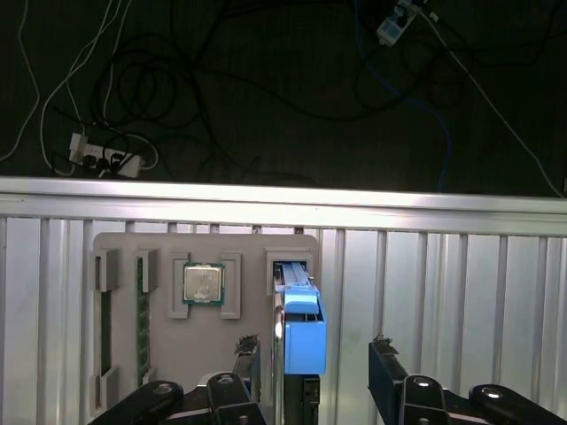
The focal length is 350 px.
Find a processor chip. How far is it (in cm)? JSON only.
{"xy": [204, 279], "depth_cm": 30.8}
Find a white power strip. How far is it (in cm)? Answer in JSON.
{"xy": [80, 146], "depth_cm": 109.9}
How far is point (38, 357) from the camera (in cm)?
32.3
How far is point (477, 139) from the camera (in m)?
1.157
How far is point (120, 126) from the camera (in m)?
1.126
